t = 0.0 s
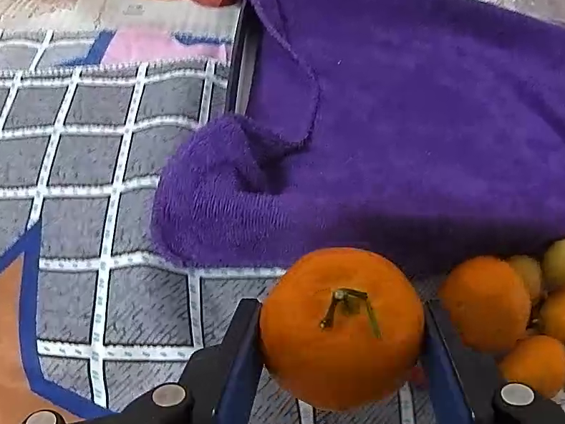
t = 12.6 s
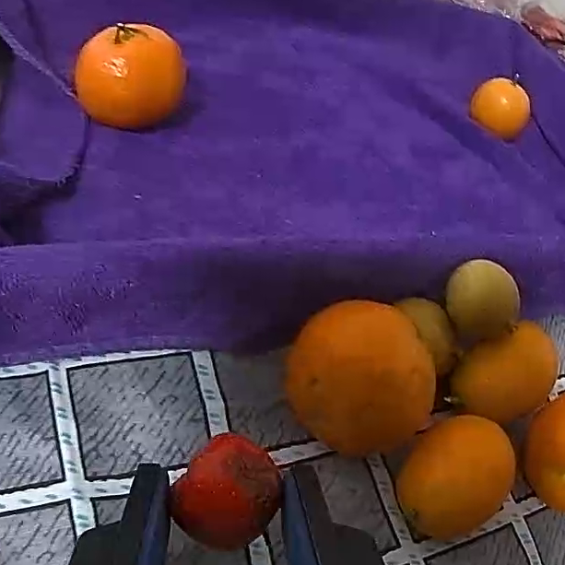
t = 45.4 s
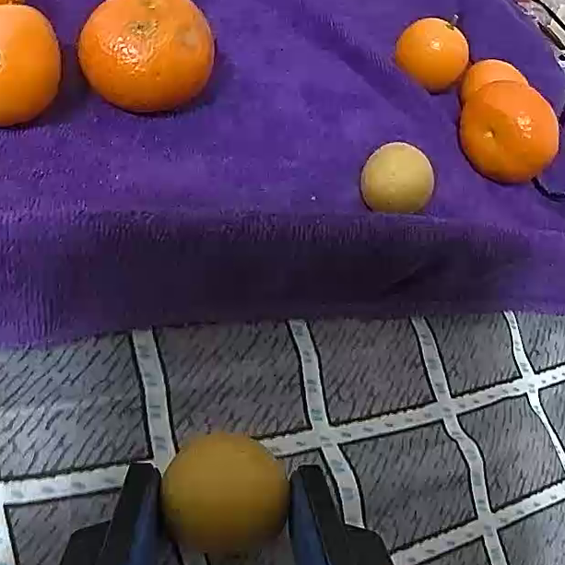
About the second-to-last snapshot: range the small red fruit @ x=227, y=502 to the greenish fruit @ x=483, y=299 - 0.100 metres.
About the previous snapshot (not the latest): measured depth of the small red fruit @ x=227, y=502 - 0.107 metres.
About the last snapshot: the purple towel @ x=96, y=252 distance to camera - 0.111 metres.
